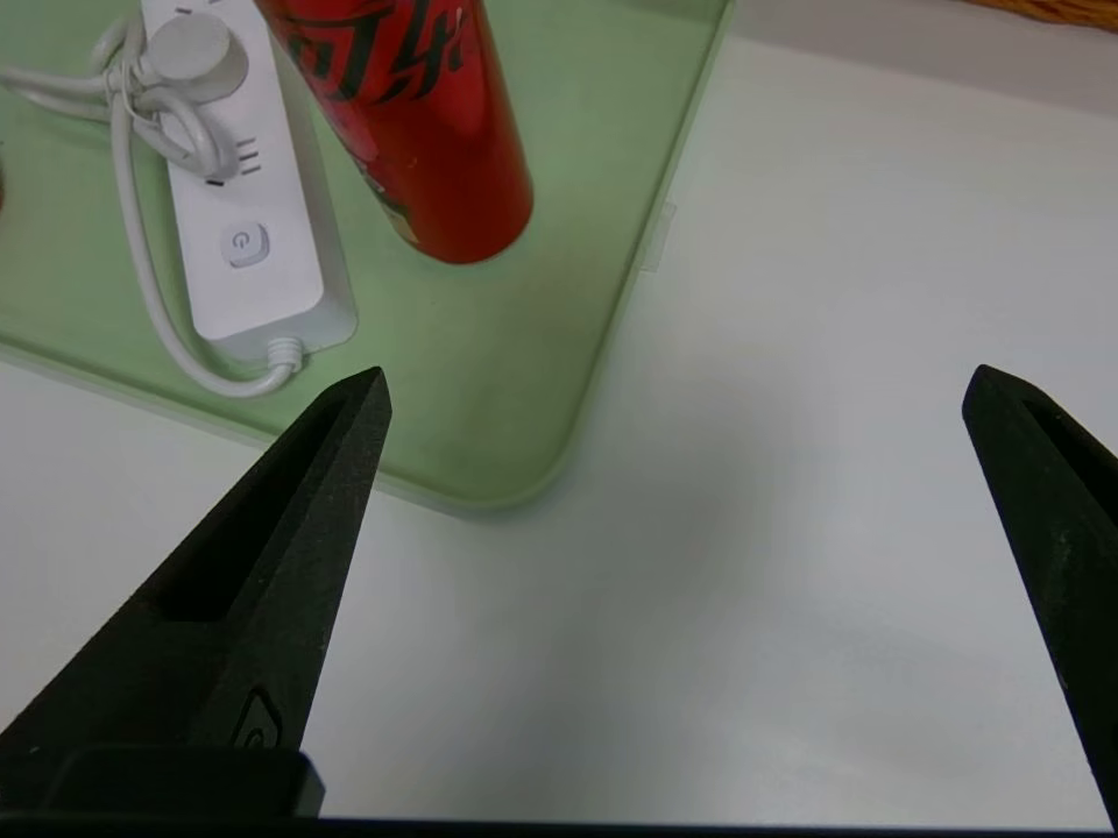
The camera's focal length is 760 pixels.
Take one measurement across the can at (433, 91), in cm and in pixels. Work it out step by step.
True size ≈ 5.3 cm
Edge pixels: (345, 146), (496, 53)
Apparent size = √((496 − 345)² + (146 − 53)²) = 177 px
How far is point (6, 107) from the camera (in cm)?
33.3
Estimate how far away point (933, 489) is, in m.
0.261
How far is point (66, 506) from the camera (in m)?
0.282
